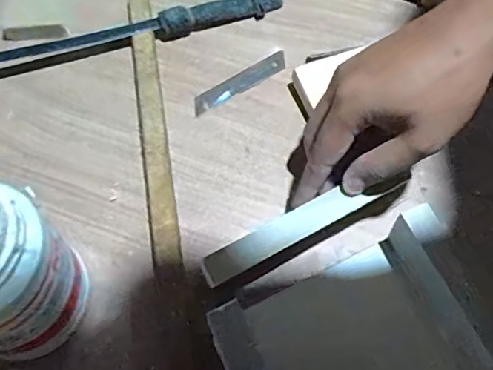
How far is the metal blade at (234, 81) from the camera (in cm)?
43.7
